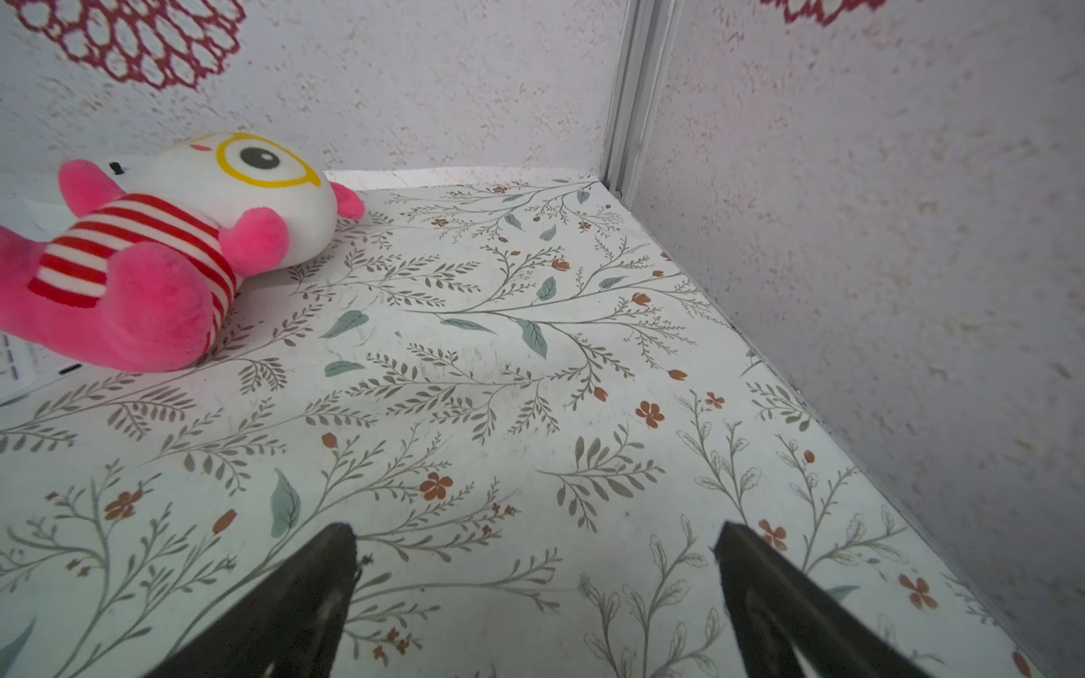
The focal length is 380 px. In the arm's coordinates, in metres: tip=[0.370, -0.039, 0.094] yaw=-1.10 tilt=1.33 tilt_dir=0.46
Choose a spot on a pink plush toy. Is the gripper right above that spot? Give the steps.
Pink plush toy: pixel (122, 292)
Where the gripper would land: (529, 650)
Offset right in the image ≈ -0.199 m
Offset up in the image ≈ 0.105 m
Image right, in the arm's axes = (cos(yaw), sin(yaw)) = (cos(-1.10), sin(-1.10)) = (0.454, -0.891)
Image up, in the arm's axes = (-sin(yaw), cos(yaw)) = (0.891, 0.454)
Move = offset right × image right + offset up × image up = -0.199 × (0.454, -0.891) + 0.105 × (0.891, 0.454) = (0.003, 0.225) m
Target = tip + move = (0.370, -0.039) + (0.003, 0.225) = (0.373, 0.186) m
Length of the move = √(0.003² + 0.225²) = 0.225 m
Lined up (within 0.02 m)? 0.225 ≥ 0.02, so no
